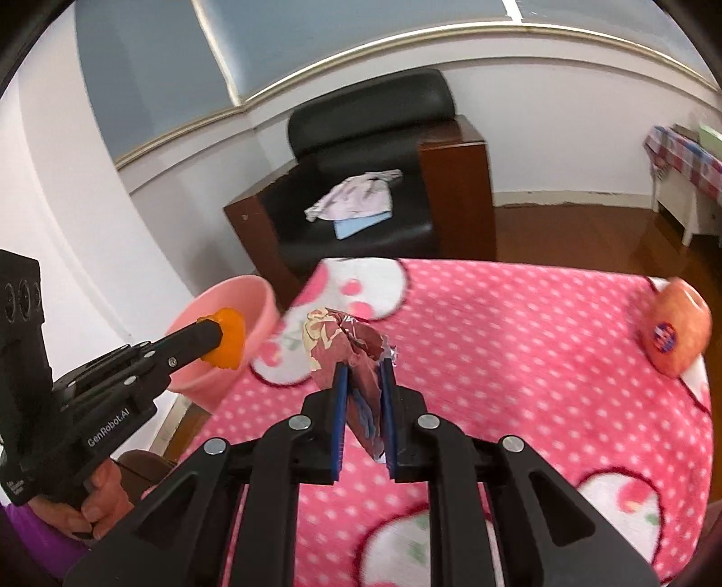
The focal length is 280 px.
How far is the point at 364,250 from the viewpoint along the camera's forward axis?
0.808 metres

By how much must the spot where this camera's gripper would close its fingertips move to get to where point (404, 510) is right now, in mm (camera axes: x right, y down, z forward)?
(29, 116, 26)

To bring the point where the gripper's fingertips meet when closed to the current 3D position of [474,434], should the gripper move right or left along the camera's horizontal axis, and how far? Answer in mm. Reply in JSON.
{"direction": "right", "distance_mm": 86}

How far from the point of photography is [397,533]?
0.464 ft

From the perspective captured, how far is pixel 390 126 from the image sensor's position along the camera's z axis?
1053 mm

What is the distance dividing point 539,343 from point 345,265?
275 millimetres

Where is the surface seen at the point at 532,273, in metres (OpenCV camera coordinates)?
(0.187, -0.026, 0.265)

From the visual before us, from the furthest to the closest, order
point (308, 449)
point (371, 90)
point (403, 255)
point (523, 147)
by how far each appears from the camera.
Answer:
1. point (523, 147)
2. point (371, 90)
3. point (403, 255)
4. point (308, 449)

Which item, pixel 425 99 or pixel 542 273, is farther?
pixel 425 99

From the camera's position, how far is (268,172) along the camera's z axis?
1.568 m

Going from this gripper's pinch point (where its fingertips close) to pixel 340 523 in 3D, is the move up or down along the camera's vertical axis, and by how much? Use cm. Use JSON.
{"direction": "down", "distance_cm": 13.2}

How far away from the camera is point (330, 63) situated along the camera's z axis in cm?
100.3

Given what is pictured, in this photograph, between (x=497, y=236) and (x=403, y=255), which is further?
(x=497, y=236)

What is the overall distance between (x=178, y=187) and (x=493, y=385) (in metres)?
1.403

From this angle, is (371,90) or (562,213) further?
(562,213)

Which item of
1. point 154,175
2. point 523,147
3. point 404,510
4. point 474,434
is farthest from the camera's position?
point 523,147

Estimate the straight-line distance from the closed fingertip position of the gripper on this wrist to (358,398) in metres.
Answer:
0.022

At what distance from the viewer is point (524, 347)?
0.220 metres

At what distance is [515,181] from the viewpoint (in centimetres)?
124.0

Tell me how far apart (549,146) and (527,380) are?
1434mm

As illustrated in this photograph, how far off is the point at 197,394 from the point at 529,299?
39.7 centimetres

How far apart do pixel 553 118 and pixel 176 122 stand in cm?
185.7

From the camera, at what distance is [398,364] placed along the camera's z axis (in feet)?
0.845

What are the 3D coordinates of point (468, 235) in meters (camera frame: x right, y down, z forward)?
(0.307, -0.178, 0.750)

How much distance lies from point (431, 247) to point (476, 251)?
14.3cm

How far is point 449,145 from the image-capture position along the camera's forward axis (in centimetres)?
59.5

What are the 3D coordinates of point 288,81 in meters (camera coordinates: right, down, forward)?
(-0.392, -1.146, 1.111)
